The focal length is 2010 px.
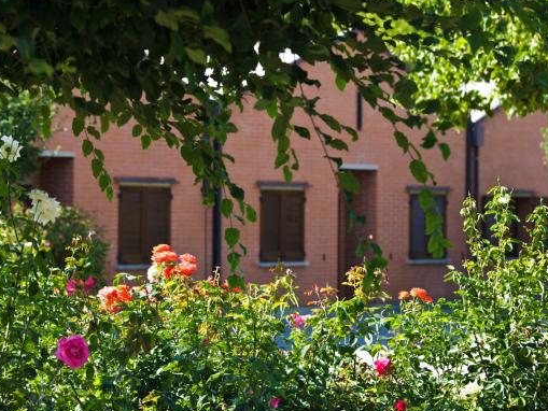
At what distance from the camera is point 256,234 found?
36.7 m

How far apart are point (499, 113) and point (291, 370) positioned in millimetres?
33306

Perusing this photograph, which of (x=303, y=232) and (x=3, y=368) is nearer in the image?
(x=3, y=368)

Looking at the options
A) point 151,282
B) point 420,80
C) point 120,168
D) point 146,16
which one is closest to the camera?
point 146,16

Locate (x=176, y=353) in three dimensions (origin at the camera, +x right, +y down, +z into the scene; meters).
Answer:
(-0.43, 0.65, 8.79)

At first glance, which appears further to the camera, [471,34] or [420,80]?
[420,80]

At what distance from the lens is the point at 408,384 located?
9806 mm

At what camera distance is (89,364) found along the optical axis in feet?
27.9

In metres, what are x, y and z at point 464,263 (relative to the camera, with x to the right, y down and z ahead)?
(0.97, 0.29, 10.25)

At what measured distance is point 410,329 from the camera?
9.88 m

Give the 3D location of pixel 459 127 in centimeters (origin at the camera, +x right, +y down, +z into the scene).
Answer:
(192, -81, 2082)

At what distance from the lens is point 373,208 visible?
39.4 m

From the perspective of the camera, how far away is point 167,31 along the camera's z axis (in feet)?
18.2

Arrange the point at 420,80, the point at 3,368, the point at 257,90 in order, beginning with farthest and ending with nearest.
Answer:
the point at 420,80, the point at 3,368, the point at 257,90

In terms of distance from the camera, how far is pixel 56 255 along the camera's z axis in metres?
28.1

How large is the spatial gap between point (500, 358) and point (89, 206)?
24.0m

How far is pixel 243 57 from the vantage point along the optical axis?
5.57 m

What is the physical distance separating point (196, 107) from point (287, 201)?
30529mm

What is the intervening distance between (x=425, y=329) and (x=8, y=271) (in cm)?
230

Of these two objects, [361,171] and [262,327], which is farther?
[361,171]

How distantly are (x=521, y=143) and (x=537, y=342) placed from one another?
33.8 meters

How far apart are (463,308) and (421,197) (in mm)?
4649

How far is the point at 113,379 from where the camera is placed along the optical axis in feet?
27.4
